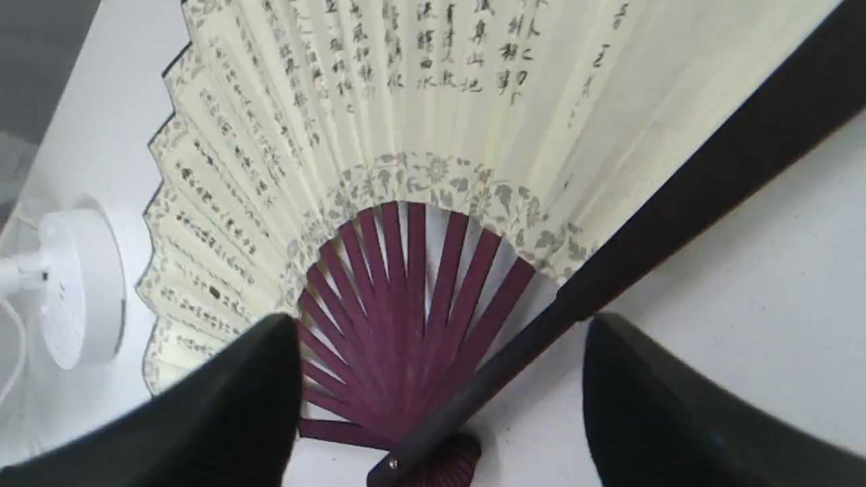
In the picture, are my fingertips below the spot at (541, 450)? no
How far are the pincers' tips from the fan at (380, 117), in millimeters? 165 mm
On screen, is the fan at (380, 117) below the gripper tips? no
